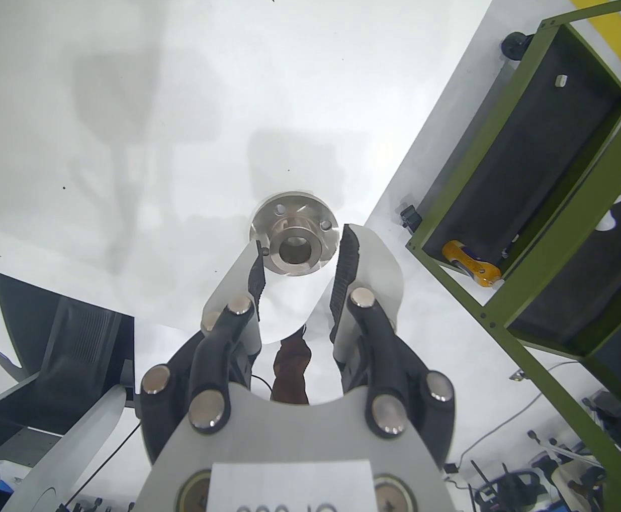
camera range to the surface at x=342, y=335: 3.5 inches
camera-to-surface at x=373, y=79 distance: 4.7 inches
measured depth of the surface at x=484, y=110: 27.2 inches
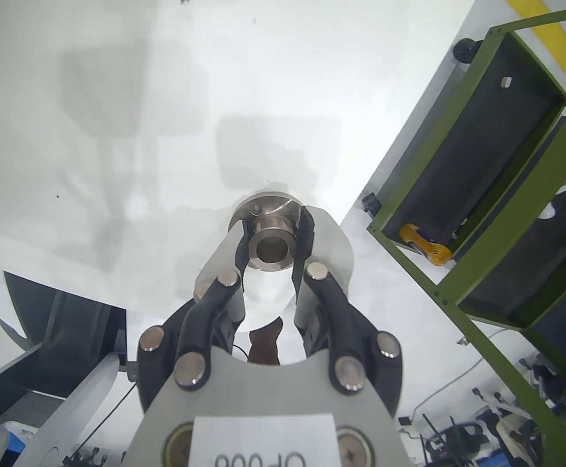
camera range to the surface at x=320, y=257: 3.8 inches
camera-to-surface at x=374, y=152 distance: 5.0 inches
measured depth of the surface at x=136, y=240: 5.9 inches
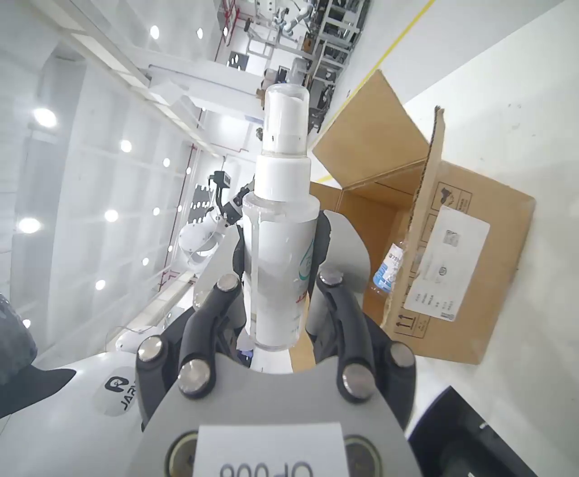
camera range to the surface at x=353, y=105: 11.4 inches
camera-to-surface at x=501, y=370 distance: 9.4 inches
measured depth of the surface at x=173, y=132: 238.8 inches
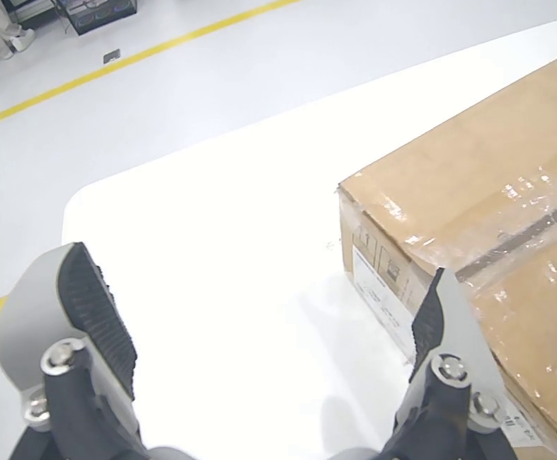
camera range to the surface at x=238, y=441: 13.3 inches
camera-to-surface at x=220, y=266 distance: 18.0 inches
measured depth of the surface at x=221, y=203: 20.4 inches
